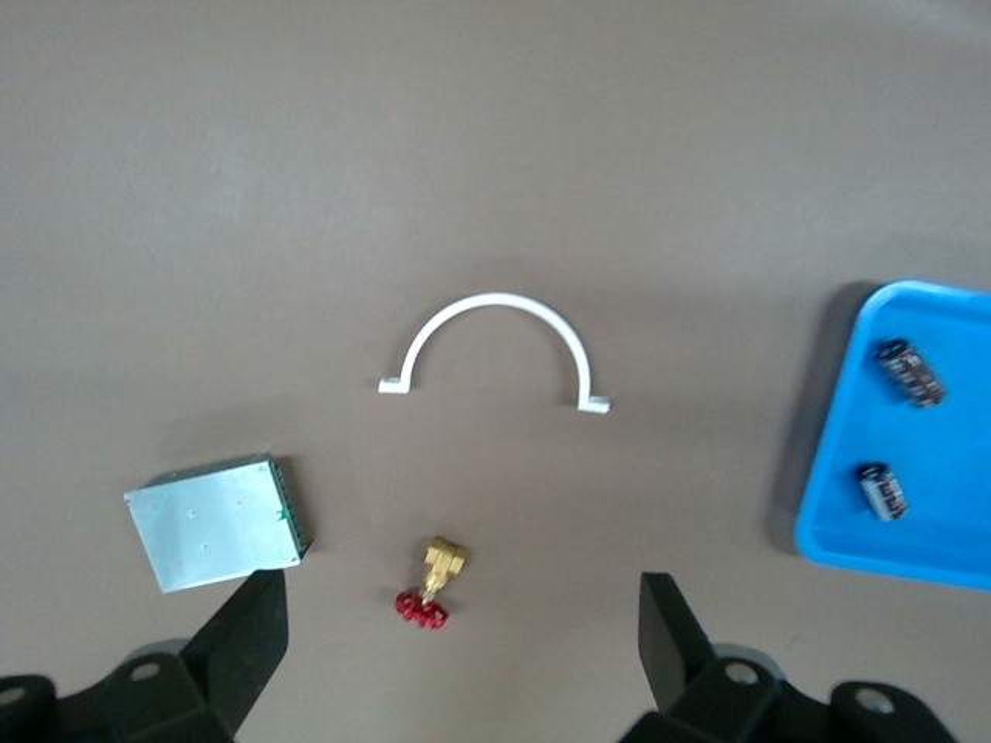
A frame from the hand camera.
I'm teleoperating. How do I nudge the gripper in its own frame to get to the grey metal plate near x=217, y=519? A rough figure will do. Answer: You'd move 24 cm left, 9 cm down and 35 cm forward.
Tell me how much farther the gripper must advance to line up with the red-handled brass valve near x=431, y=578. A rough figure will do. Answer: The red-handled brass valve near x=431, y=578 is 37 cm ahead.
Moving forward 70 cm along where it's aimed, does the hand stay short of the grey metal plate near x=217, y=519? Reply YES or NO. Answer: NO.
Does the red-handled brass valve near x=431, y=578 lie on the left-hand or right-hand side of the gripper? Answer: I'm going with left.
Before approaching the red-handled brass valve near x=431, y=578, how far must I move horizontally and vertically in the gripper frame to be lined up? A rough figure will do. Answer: It's 5 cm left and 15 cm down.
